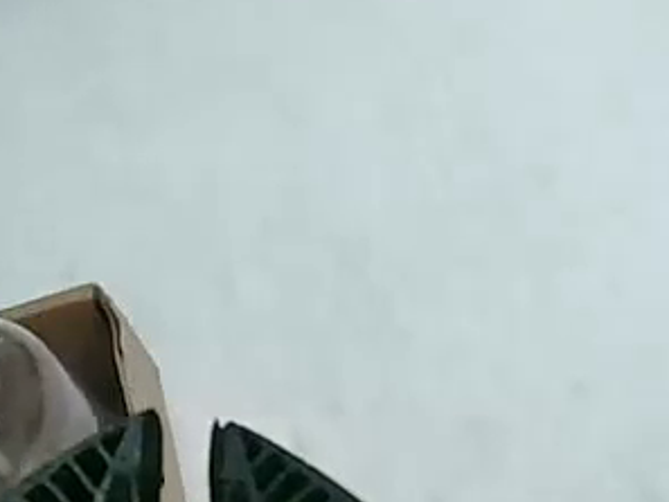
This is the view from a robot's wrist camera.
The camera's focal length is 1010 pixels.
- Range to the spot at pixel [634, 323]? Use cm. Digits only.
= 28.9
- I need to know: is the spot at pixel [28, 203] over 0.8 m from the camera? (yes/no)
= no
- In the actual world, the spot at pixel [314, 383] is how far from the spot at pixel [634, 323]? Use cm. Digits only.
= 8.9
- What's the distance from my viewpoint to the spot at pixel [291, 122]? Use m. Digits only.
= 0.339
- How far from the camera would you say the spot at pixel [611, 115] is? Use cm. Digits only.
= 32.7
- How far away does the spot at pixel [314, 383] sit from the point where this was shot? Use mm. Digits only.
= 288
